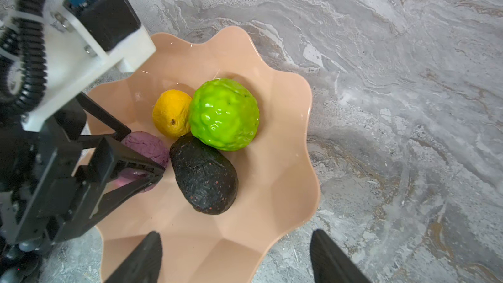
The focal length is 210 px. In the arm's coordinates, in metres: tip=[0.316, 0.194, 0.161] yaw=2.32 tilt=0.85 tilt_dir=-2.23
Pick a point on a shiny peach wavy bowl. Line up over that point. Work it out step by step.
Shiny peach wavy bowl: pixel (273, 198)
Going straight down, the gripper lands at: (252, 225)
Gap right in the picture ≈ 0.020 m
Gap up in the picture ≈ 0.023 m
Picture right, in the arm's axes = (cos(yaw), sin(yaw)) = (cos(2.32), sin(2.32)) = (-0.681, 0.732)
Picture up, in the arm's axes = (-sin(yaw), cos(yaw)) = (-0.732, -0.681)
Move = gap right × picture right + gap up × picture up = 0.020 × (-0.681, 0.732) + 0.023 × (-0.732, -0.681) = (-0.030, -0.001) m
New position = tip + move = (0.316, 0.194) + (-0.030, -0.001) = (0.286, 0.193) m
Length of the move = √((-0.030)² + (-0.001)²) = 0.030 m
Lined up before moving (within 0.02 m)? 0.030 ≥ 0.02, so no
